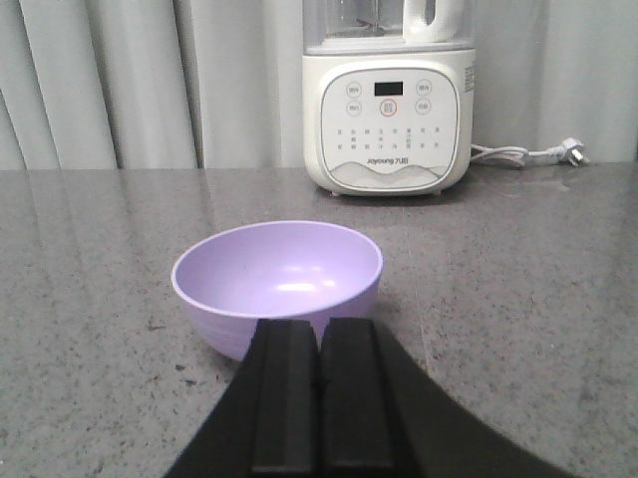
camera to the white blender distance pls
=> 20.5 inches
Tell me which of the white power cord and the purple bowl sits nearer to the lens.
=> the purple bowl
